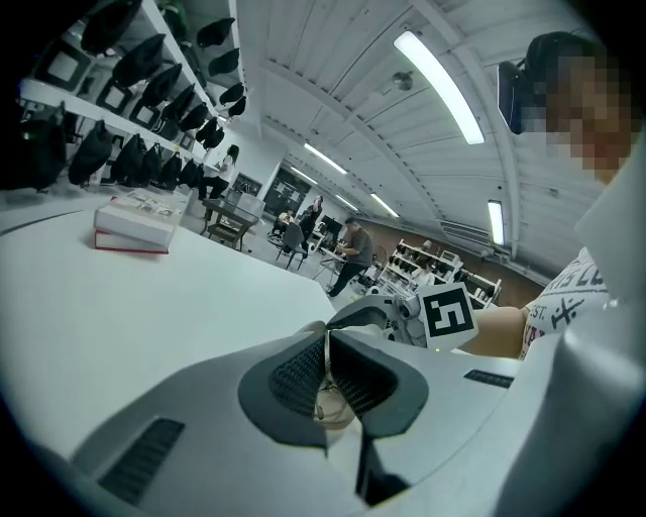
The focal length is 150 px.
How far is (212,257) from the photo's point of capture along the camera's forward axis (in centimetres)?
36.8

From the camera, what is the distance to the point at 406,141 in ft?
6.383

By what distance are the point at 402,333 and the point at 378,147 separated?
3.000m

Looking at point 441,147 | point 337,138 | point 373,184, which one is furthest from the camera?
point 373,184

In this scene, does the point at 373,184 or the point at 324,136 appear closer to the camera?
the point at 324,136

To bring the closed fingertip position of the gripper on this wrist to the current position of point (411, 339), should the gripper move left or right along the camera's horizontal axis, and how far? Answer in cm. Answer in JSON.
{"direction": "right", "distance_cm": 10.3}

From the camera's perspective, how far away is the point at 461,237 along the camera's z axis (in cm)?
297.1

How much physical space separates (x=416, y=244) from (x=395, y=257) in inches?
28.57

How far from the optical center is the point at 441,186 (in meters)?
2.410

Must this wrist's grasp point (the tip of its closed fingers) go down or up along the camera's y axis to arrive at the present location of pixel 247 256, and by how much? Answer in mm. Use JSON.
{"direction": "up", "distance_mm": 48}

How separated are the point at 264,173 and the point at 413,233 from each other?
4731mm

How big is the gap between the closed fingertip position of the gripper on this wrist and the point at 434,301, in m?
0.138

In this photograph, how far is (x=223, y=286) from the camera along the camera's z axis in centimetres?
30.1

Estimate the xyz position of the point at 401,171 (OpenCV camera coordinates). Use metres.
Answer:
(1.489, -1.638, 2.552)

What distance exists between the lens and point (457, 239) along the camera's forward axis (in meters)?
3.149

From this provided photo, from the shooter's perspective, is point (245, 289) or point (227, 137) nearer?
point (245, 289)

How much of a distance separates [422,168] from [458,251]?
236.6 centimetres

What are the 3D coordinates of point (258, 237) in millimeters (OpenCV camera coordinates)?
(-1575, -426, 3484)

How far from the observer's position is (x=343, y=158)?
3574 mm

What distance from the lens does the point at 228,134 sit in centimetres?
315.0

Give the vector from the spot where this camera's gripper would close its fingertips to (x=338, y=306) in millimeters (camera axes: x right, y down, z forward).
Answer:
(225, 781, 2297)

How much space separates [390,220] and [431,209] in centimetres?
157.2

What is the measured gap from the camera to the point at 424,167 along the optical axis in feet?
7.366

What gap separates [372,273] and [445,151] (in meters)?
3.564

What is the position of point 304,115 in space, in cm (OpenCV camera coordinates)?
(-41.0, -286.7, 245.2)

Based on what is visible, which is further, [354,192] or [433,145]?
[354,192]

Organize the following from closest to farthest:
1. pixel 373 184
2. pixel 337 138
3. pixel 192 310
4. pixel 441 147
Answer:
pixel 192 310 → pixel 441 147 → pixel 337 138 → pixel 373 184
